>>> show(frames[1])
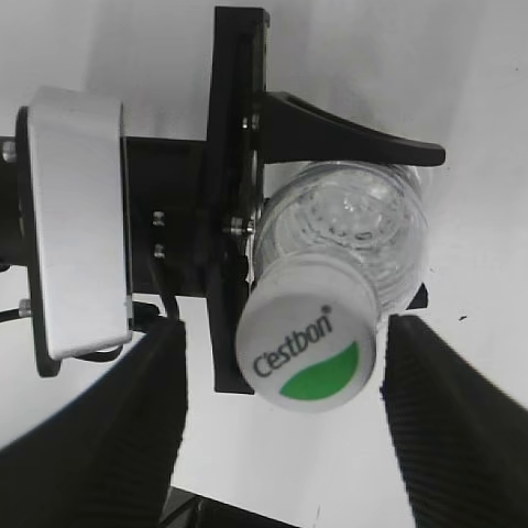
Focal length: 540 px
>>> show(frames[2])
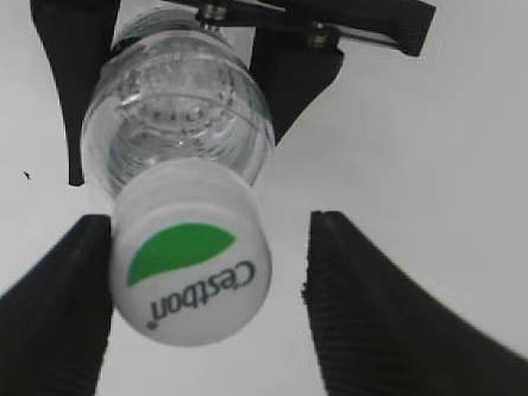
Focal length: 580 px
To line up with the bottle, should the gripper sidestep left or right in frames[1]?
right

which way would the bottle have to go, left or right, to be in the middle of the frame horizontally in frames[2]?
right

